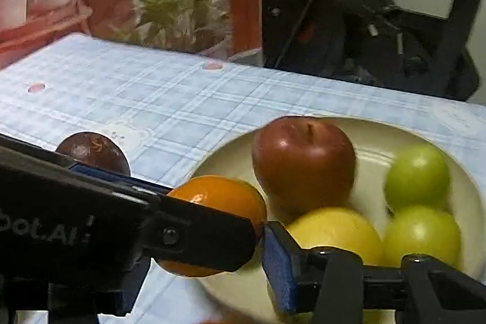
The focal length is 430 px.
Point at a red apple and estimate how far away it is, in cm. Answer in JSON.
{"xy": [304, 162], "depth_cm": 24.0}
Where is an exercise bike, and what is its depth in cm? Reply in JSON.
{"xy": [329, 19], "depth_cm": 115.0}
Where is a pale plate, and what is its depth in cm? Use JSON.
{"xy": [378, 146], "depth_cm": 30.8}
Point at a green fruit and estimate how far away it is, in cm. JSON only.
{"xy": [419, 172], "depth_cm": 23.2}
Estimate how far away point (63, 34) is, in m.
1.00
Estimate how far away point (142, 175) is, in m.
0.34
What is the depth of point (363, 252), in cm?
17.9
